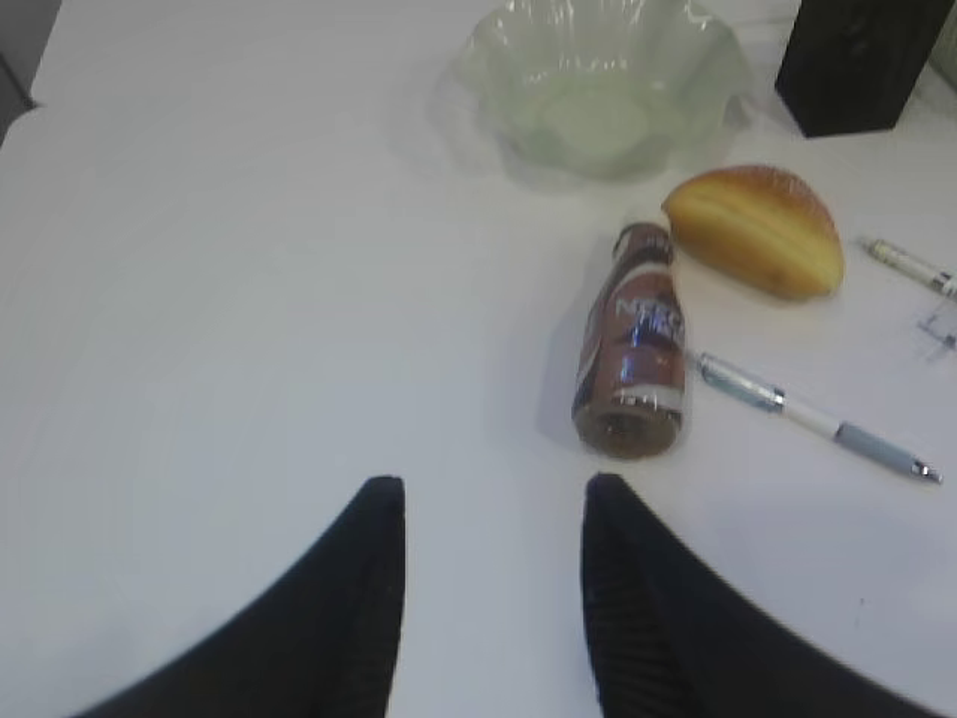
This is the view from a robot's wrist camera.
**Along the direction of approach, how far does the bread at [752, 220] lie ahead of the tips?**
34.5 cm.

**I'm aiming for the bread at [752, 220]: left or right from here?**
Right.

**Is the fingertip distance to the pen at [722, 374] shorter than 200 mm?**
No.

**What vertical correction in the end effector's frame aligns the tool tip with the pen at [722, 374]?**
10.7 cm down.

